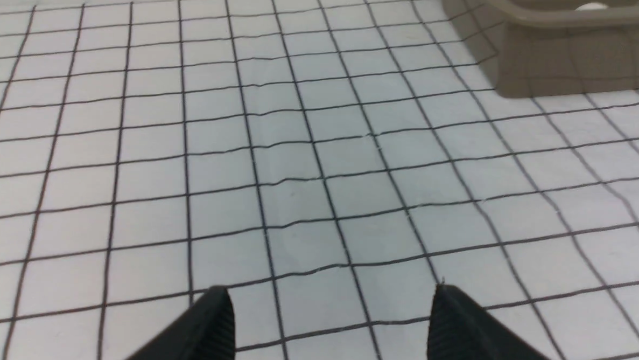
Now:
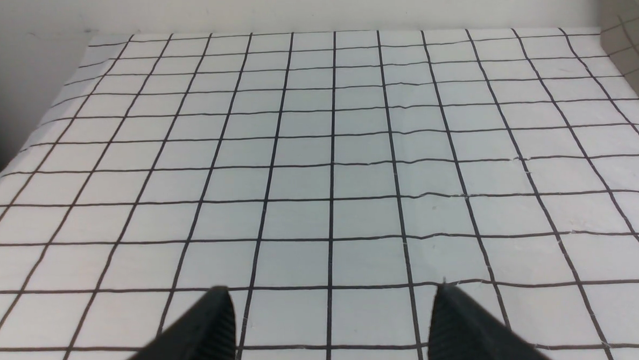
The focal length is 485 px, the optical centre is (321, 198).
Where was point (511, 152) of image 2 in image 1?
[363, 129]
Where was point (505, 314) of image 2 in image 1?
[361, 295]
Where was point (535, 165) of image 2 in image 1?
[385, 140]
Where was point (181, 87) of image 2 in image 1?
[2, 74]
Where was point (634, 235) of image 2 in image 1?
[473, 203]
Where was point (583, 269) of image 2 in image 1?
[430, 241]
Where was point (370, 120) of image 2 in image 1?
[224, 102]
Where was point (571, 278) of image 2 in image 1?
[420, 251]
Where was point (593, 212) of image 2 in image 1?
[438, 183]
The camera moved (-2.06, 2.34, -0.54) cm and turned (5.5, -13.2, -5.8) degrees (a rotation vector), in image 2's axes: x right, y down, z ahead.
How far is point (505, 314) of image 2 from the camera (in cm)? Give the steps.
Same point in image 1: (361, 295)
Lens distortion: small
Without the rotation = (361, 295) rotated by (-5.5, 13.2, 5.8) degrees = (467, 360)
Disparity in y = 360 - 314 = 46 px
Pixels from centre = 360 - 198 = 162 px
Depth = (focal length · move down - pixels from centre · move ahead) / disparity = (485 · 2.34 - 162 · (-0.54)) / 46 = (1134.9 - (-87.48)) / 46 = 1222.38 / 46 = 26.6 cm
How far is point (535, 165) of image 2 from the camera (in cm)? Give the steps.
Same point in image 1: (385, 140)
Lens distortion: small
Without the rotation = (385, 140) rotated by (-5.5, 13.2, 5.8) degrees = (507, 198)
Disparity in y = 198 - 165 = 33 px
Pixels from centre = 198 - 198 = 0 px
Depth = (focal length · move down - pixels from centre · move ahead) / disparity = (485 · 2.34 - 0 · (-0.54)) / 33 = (1134.9 - 0) / 33 = 1134.9 / 33 = 34.4 cm
